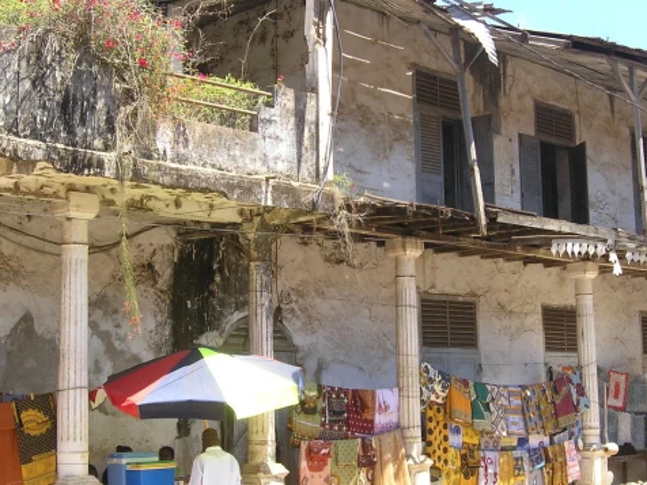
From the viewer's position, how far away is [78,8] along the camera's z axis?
9.23 meters

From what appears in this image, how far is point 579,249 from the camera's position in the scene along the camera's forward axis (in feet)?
45.0

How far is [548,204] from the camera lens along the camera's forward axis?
17.2 metres

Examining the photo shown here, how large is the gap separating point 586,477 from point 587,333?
2.00 m

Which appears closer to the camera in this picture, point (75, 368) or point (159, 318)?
point (75, 368)

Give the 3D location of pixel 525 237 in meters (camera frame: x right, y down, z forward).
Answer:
(2.51, -0.07, 13.39)

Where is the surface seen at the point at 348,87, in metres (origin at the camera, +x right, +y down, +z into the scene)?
(0.31, -1.93, 13.48)

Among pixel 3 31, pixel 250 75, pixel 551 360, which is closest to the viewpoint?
pixel 3 31

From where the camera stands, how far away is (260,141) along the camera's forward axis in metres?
10.6

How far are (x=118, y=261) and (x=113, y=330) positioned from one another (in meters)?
0.74

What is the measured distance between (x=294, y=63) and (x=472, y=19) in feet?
7.64

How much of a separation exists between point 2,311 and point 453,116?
693 centimetres

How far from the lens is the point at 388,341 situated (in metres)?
14.1

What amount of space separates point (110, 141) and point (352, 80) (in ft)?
15.9

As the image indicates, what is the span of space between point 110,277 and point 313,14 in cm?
351

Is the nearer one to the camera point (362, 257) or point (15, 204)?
point (15, 204)

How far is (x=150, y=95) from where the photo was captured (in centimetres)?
963

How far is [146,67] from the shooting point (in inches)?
378

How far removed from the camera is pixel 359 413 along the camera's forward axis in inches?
493

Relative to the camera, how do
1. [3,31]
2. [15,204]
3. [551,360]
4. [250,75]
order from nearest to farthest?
[3,31], [15,204], [250,75], [551,360]

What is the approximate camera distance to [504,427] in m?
14.2

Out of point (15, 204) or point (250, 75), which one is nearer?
point (15, 204)

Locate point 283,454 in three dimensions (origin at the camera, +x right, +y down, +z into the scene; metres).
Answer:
(-0.47, 2.48, 12.56)
